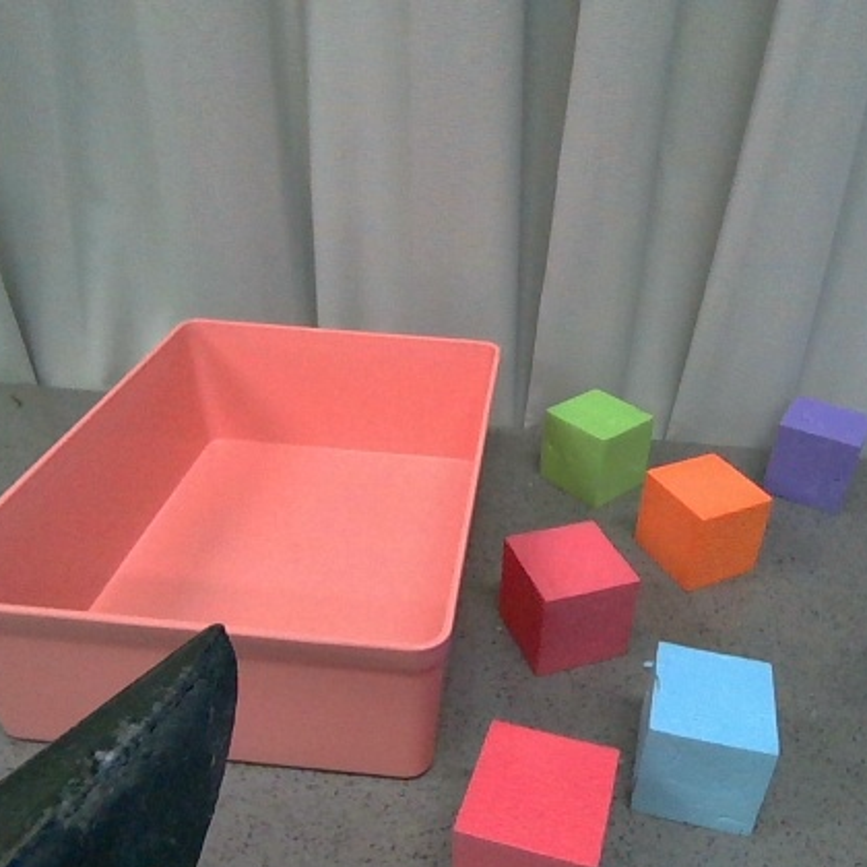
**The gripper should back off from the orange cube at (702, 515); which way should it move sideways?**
Left

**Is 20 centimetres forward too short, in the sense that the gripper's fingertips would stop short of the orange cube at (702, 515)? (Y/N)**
Y

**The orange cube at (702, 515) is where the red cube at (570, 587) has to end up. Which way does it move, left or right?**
Right

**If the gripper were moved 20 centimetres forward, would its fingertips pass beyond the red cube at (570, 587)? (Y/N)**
N

